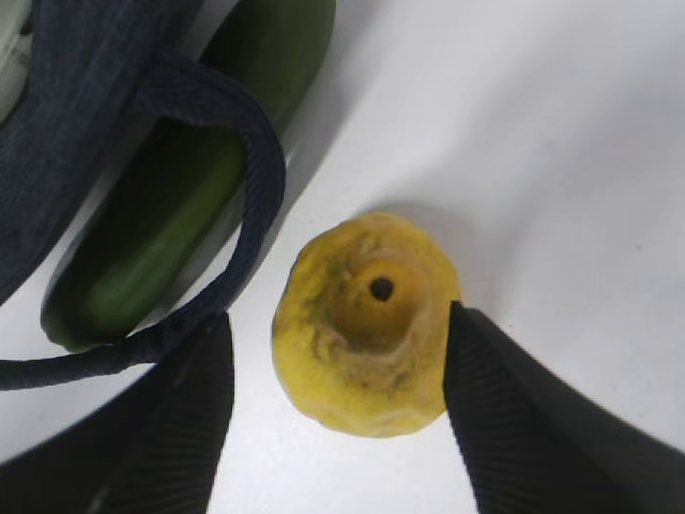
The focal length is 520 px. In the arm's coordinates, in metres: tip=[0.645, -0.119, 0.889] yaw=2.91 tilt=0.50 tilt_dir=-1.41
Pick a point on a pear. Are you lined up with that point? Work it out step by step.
Pear: pixel (365, 322)
Where the gripper would land: (359, 328)
Offset right in the picture ≈ 0.002 m
Offset up in the picture ≈ 0.001 m
Picture right, in the arm's axes = (cos(yaw), sin(yaw)) = (cos(2.91), sin(2.91)) = (-0.973, 0.230)
Picture up, in the arm's axes = (-sin(yaw), cos(yaw)) = (-0.230, -0.973)
Move = offset right * picture right + offset up * picture up = 0.002 * (-0.973, 0.230) + 0.001 * (-0.230, -0.973) = (-0.002, -0.001) m
New position = tip + move = (0.645, -0.119) + (-0.002, -0.001) = (0.643, -0.120) m
Length of the move = sqrt((-0.002)^2 + (-0.001)^2) = 0.002 m
Lined up (within 0.02 m)? 0.002 < 0.02, so yes
